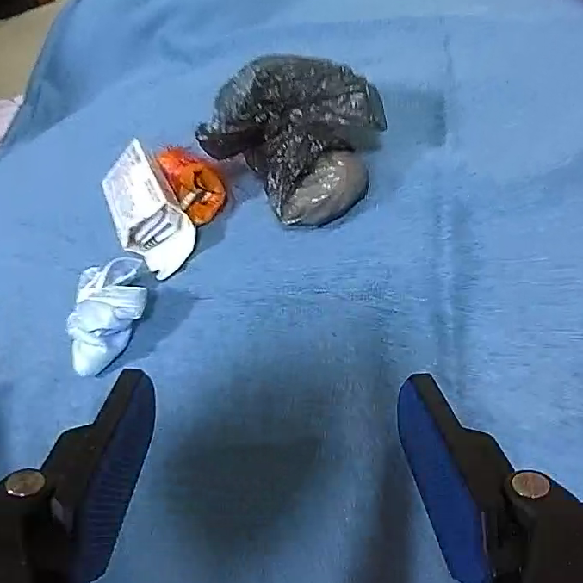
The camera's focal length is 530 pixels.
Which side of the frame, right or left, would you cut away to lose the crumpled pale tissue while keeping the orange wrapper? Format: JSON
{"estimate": "left"}
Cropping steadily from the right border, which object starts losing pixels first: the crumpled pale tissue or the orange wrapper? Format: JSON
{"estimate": "the orange wrapper"}
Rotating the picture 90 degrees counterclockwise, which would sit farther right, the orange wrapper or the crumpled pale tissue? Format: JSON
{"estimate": "the crumpled pale tissue"}
